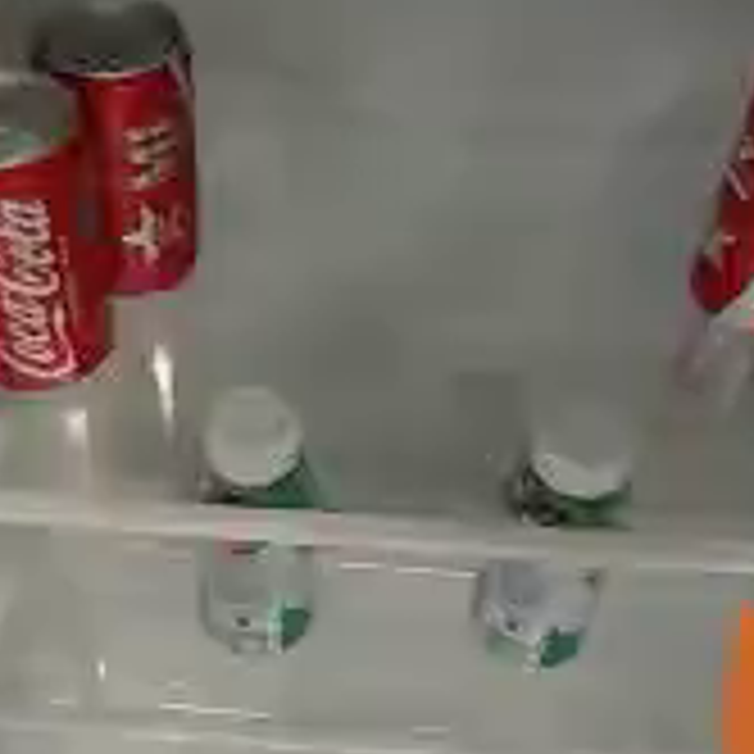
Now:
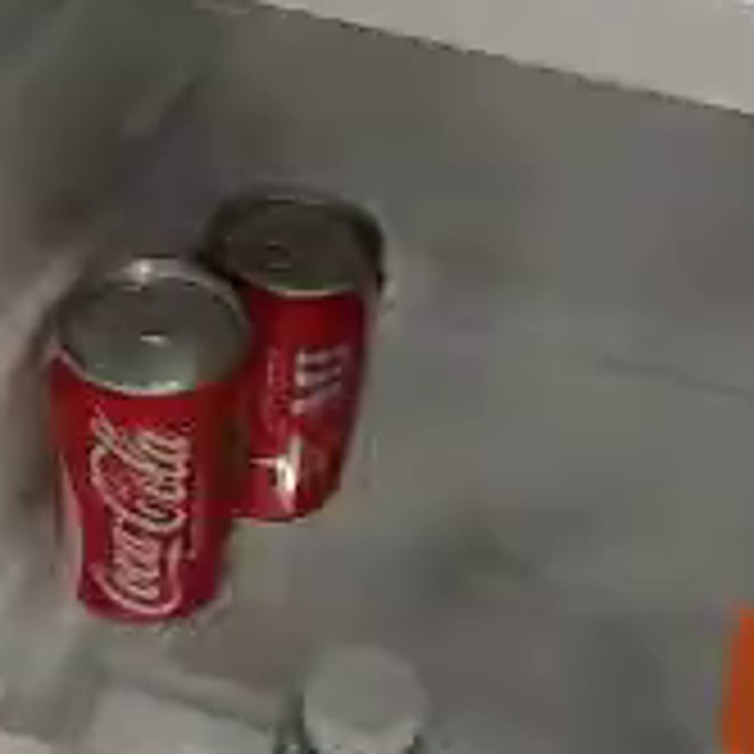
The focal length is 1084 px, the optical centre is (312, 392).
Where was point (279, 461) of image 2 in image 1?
[136, 237]
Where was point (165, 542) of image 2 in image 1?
[48, 306]
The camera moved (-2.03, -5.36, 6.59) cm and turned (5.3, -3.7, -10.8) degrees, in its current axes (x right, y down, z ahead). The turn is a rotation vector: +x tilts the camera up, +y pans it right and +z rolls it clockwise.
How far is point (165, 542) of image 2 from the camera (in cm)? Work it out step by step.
Match in image 1: (48, 306)
Lens distortion: small
Corrected for the turn = (48, 306) rotated by (-5.3, 3.7, 10.8) degrees = (133, 366)
Shift in y = 366 − 542 = -176 px
Pixels from centre = 366 − 392 = -26 px
Depth = (focal length × move down − pixels from centre × move ahead) ÷ shift = (1084 × (-5.36) − (-26) × 6.59) ÷ (-176) = (-5810.24 − (-171.34)) ÷ (-176) = -5638.9 ÷ (-176) = 32.0 cm
